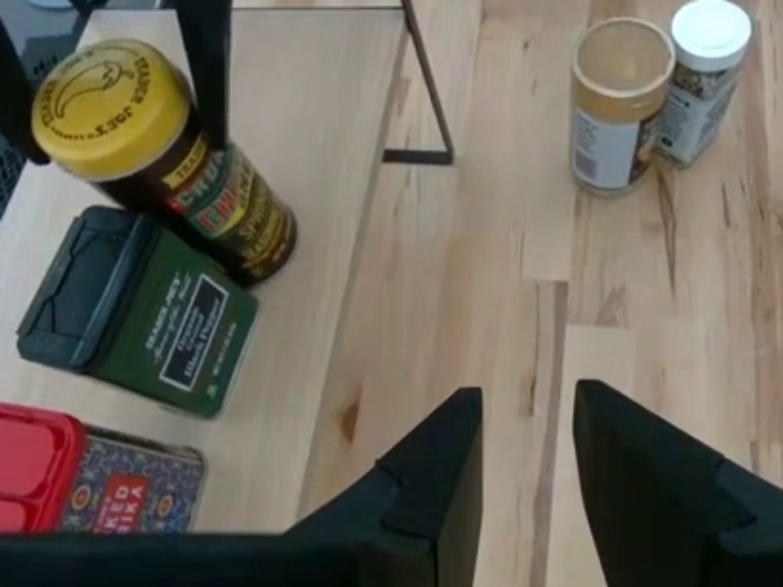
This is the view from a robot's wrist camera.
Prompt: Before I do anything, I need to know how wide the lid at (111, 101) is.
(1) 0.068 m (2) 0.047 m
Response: (2)

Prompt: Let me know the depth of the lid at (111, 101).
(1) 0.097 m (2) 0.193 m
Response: (2)

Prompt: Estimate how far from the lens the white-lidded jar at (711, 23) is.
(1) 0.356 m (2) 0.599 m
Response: (1)

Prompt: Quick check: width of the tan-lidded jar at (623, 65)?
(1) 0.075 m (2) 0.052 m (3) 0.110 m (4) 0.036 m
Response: (2)

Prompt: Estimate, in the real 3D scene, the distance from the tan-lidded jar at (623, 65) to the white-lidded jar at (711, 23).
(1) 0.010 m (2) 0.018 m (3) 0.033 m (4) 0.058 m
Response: (4)

